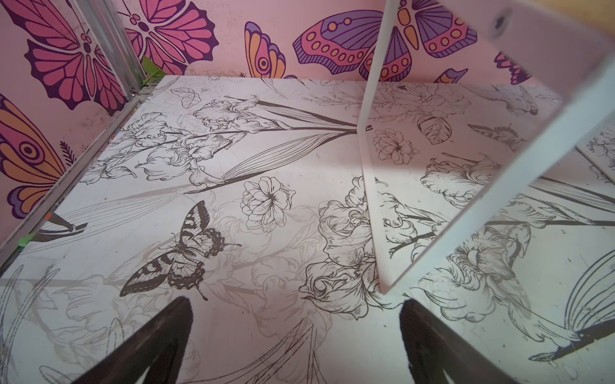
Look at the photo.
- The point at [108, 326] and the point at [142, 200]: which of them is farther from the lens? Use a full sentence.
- Of the point at [108, 326] and the point at [142, 200], the more distant from the viewpoint is the point at [142, 200].
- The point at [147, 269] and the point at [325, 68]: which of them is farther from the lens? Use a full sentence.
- Of the point at [147, 269] and the point at [325, 68], the more distant from the viewpoint is the point at [325, 68].
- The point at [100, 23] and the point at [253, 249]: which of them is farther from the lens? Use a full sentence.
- Of the point at [100, 23] and the point at [253, 249], the more distant from the viewpoint is the point at [100, 23].
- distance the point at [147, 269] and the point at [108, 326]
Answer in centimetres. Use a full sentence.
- The straight-line distance between the point at [147, 269] and the point at [108, 326] is 3.9 cm.
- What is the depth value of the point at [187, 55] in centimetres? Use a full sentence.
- By my estimate, the point at [187, 55] is 37.9 cm from the camera.
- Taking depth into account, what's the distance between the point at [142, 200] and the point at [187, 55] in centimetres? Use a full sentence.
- The segment joining the point at [142, 200] and the point at [187, 55] has a length of 28.7 cm.
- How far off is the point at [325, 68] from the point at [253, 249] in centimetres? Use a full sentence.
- The point at [253, 249] and the point at [325, 68] sit about 34.1 cm from each other.
